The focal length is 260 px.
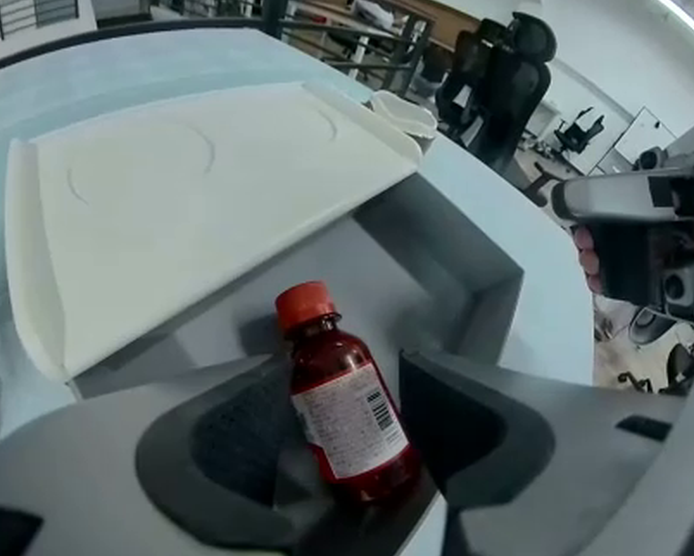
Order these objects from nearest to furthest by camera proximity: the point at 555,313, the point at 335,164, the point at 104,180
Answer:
the point at 104,180 → the point at 335,164 → the point at 555,313

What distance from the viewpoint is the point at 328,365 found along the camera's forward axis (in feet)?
0.384

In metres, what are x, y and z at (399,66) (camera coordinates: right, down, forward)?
(0.376, -1.447, 1.434)

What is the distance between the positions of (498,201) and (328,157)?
1.069ft

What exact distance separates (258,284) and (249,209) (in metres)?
0.063

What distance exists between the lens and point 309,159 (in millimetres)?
151

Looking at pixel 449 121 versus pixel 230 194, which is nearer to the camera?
pixel 230 194

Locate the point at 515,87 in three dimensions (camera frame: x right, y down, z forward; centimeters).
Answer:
(73.9, -78.8, 82.6)

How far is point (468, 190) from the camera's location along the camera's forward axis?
0.349 metres

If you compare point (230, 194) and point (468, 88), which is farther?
point (468, 88)

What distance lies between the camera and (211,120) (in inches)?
5.47

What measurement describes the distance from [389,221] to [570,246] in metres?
0.382

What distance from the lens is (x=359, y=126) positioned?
7.56 inches

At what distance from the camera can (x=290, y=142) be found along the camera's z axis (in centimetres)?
15.3

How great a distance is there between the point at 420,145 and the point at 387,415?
284 mm

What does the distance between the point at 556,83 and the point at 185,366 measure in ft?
18.266

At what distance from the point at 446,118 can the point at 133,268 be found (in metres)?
2.279

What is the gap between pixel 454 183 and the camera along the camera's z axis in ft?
1.132

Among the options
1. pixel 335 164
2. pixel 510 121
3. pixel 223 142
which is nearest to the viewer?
pixel 223 142

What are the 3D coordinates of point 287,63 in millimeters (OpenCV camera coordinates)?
(-129, -451, 434)

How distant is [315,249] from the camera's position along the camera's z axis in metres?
0.196

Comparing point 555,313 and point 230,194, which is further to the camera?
point 555,313

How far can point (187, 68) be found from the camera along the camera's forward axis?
31.1 centimetres
